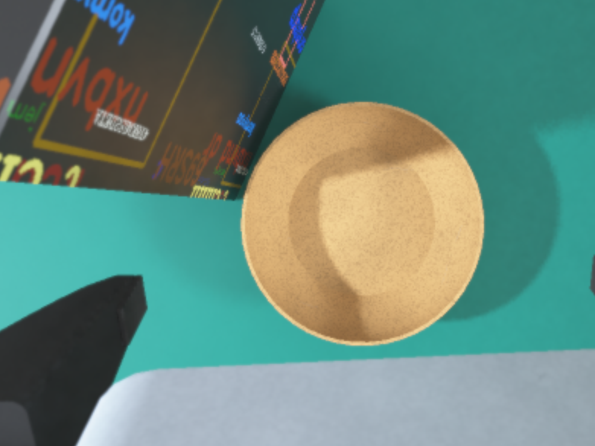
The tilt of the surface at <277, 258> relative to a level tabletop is 50°.
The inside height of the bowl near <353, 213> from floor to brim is 2.4 centimetres.
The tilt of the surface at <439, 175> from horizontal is 49°.
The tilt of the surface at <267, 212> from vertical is 38°.
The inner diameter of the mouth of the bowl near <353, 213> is 9.3 centimetres.
